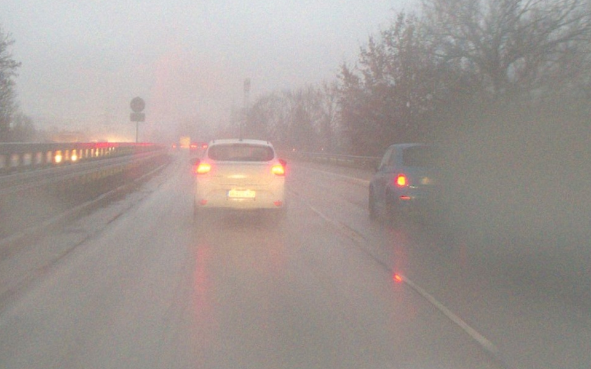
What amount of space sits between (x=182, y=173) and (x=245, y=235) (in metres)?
1.48

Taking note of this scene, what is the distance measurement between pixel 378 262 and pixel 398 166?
1694 millimetres

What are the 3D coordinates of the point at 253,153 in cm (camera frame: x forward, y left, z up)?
(1715, 72, 51)

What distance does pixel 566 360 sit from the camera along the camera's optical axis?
709 cm

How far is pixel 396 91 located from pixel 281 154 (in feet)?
8.33

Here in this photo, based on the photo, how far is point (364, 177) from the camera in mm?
18153

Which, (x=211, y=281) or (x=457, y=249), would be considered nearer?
(x=211, y=281)

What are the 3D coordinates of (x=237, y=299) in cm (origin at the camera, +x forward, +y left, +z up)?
(1702, 99, -186)

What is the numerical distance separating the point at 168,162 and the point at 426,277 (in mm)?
5069

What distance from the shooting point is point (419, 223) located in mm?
18030

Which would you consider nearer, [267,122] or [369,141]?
[267,122]

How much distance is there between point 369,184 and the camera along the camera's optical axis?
18.2 meters

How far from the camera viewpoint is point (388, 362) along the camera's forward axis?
692 cm

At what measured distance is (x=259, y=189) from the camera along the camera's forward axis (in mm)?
17097

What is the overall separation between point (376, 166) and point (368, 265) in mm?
1721

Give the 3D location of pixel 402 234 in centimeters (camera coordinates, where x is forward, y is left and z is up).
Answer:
(1807, -193, -85)

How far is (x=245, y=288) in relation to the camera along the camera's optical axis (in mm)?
17038

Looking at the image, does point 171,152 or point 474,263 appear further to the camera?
point 474,263

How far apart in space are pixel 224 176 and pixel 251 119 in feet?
3.45

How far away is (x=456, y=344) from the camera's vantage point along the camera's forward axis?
7.55 meters

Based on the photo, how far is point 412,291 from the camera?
711 inches
